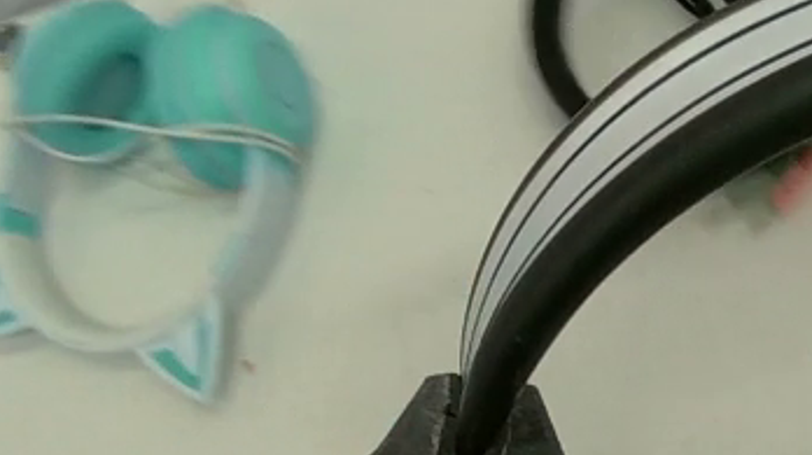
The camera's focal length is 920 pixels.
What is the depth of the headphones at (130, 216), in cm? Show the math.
Actual span ≈ 17.3 cm
Edges: (92, 354), (187, 12)
Span in pixels = √((187 - 92)² + (354 - 12)²) = 355 px
Distance from the camera = focal length · actual span / span in pixels = 920 · 17.3 / 355 = 44.8 cm
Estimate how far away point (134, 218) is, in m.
0.503
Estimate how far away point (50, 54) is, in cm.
46.9
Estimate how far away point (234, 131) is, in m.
0.426
